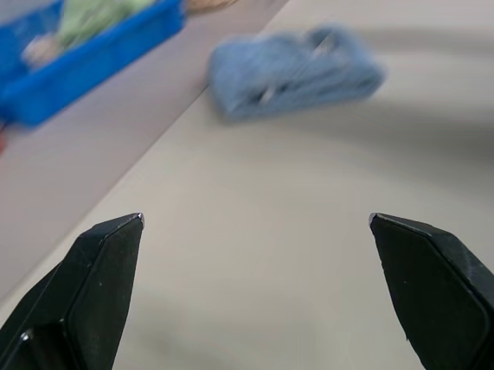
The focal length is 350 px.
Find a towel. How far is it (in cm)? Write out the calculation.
Position in the image: (295, 73)
Edge pixels: (209, 85), (370, 55)
Size in pixels = √((370 − 209)² + (85 − 55)²) = 164 px
True size ≈ 18.3 cm
Depth = focal length × true size ÷ size in pixels = 350 × 18.3 ÷ 164 = 39.1 cm
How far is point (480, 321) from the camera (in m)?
0.060
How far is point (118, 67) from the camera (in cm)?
47.8
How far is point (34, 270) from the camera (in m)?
0.257
